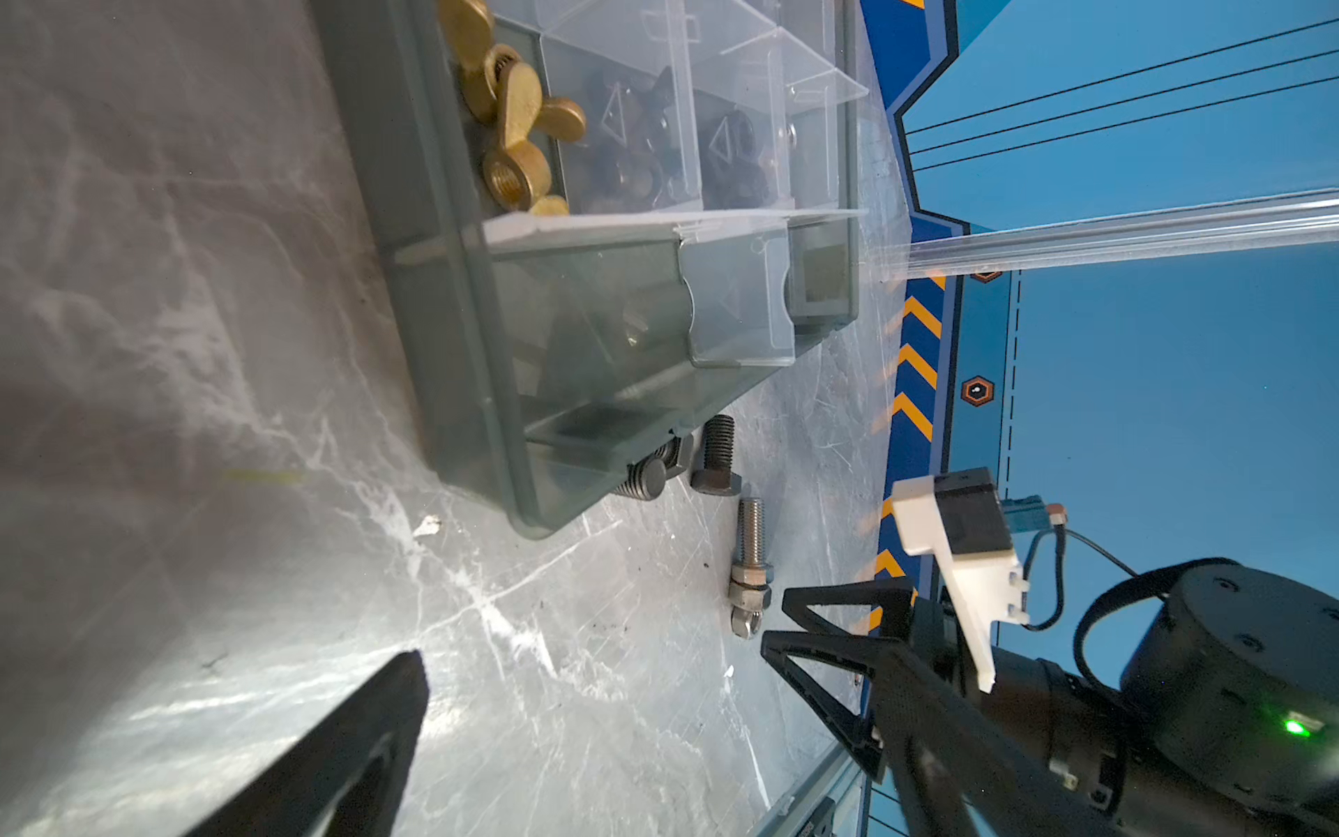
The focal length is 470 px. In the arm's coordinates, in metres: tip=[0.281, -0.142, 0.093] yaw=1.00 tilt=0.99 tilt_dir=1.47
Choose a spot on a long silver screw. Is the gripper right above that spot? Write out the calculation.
Long silver screw: pixel (752, 536)
Going straight down, the gripper lands at: (429, 576)
Error right in the picture: about 0.205 m
Error up in the picture: about -0.042 m (as if seen from straight overhead; perspective puts the point's pixel above the landing spot)
Picture right, in the arm's axes = (cos(yaw), sin(yaw)) = (cos(1.00), sin(1.00)) = (0.540, 0.841)
Picture up, in the arm's axes = (-sin(yaw), cos(yaw)) = (-0.841, 0.540)
Move = error right * picture right + error up * picture up = 0.205 * (0.540, 0.841) + (-0.042) * (-0.841, 0.540) = (0.146, 0.150) m
New position = tip + move = (0.281, -0.142) + (0.146, 0.150) = (0.427, 0.008) m
Length of the move = sqrt(0.146^2 + 0.150^2) = 0.209 m
Lined up (within 0.02 m)? 0.209 >= 0.02, so no
